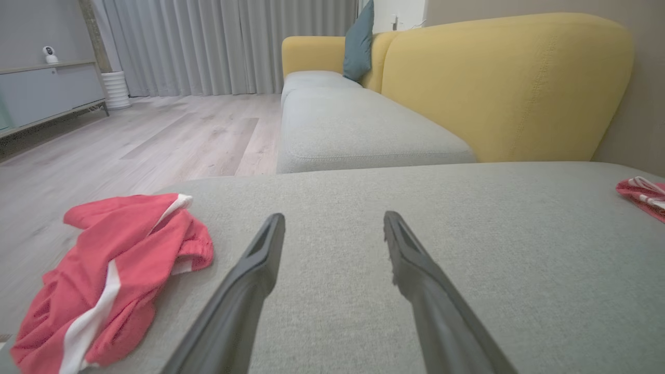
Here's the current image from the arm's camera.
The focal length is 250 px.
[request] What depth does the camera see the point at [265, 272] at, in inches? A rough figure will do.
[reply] It's 3 in away.
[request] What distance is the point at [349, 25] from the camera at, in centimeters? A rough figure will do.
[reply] Estimated at 331 cm.
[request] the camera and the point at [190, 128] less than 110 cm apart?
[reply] No.
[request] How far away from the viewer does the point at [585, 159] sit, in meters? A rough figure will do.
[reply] Roughly 0.70 m from the viewpoint.
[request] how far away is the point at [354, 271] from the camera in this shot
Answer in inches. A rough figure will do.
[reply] Roughly 10 in from the viewpoint.
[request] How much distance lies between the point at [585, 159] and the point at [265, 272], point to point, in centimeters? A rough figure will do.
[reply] Approximately 98 cm.
